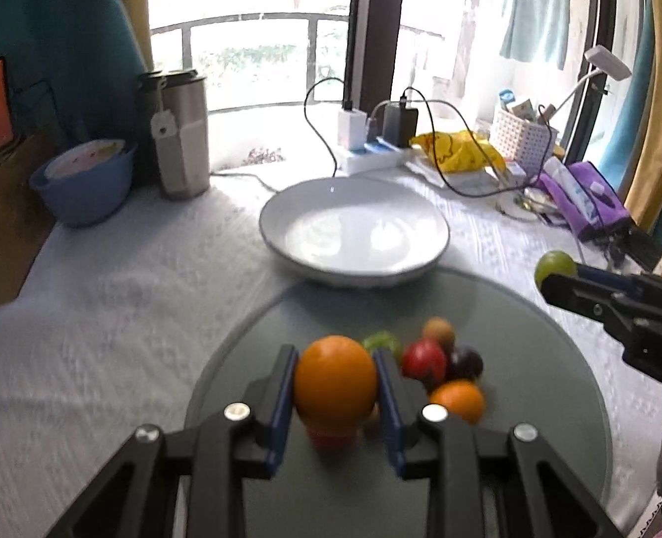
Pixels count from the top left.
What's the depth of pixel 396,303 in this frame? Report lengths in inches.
9.4 in.
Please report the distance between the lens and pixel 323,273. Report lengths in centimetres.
21.9 cm.
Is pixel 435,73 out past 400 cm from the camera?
No.
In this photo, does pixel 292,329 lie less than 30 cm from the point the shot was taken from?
Yes.
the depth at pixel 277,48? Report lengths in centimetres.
146.6 cm.
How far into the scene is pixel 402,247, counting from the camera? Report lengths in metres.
0.285 m.
